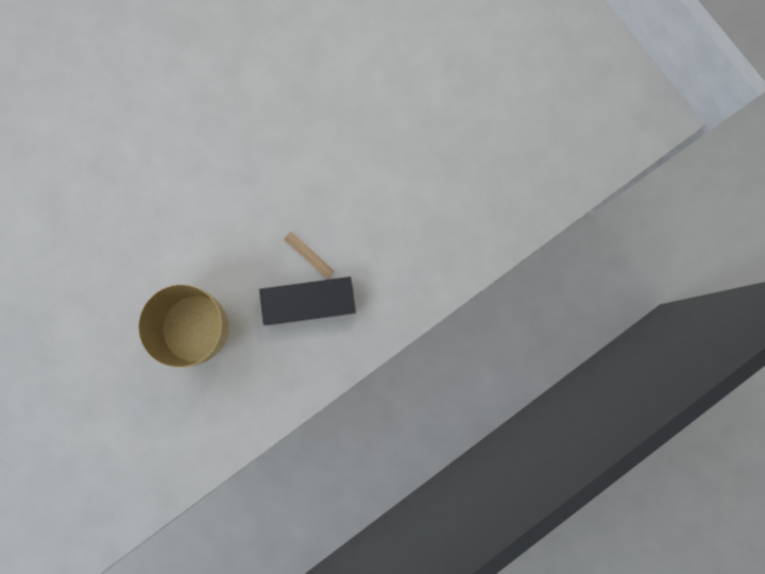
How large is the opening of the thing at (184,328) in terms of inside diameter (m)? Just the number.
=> 0.118
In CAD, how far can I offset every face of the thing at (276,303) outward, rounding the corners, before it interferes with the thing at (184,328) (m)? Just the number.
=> 0.052
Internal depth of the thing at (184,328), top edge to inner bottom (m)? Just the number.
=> 0.090
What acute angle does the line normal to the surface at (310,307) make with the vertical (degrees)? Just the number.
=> 0
